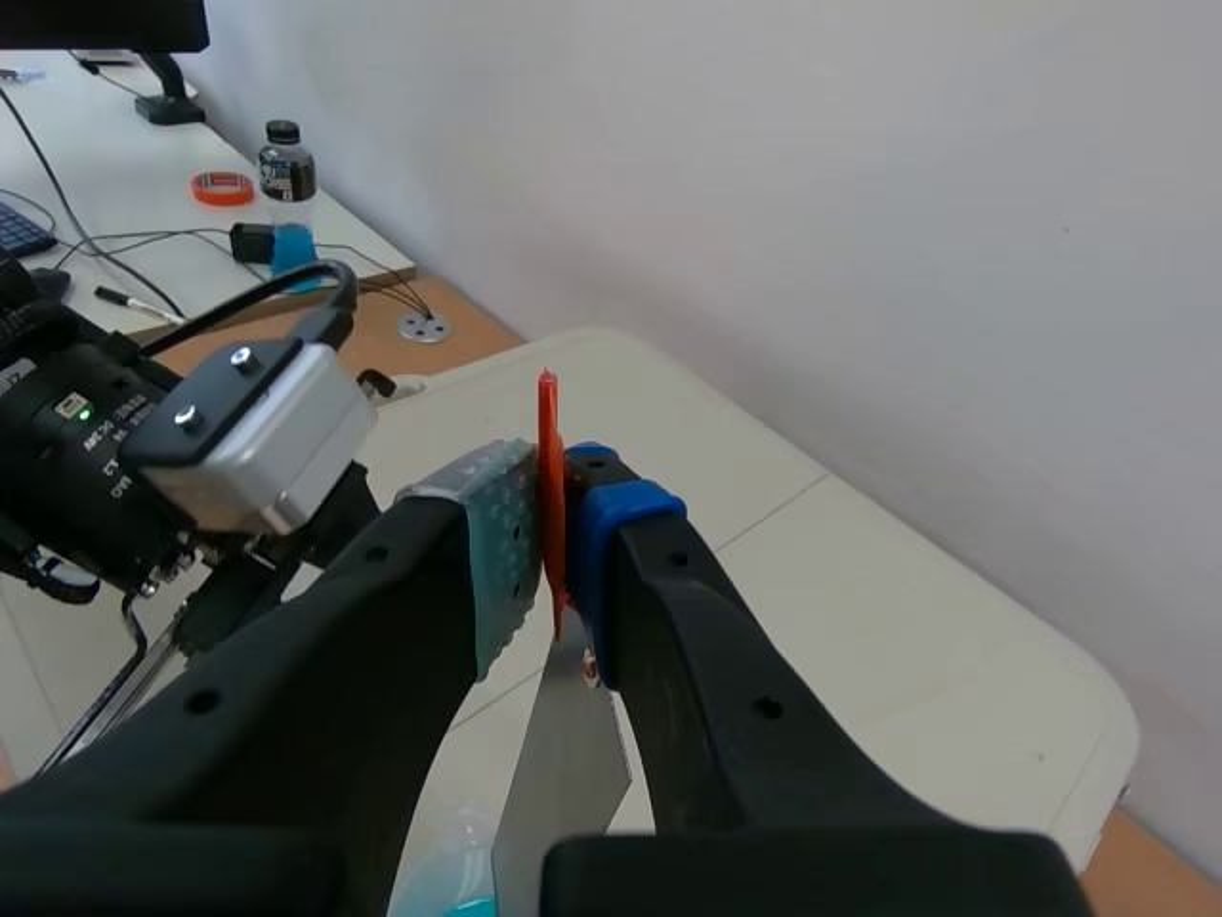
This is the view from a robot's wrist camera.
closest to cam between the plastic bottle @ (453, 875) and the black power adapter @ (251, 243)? plastic bottle
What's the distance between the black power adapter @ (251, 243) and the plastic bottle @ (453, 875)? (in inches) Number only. 39.2
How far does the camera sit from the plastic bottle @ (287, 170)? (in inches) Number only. 37.6
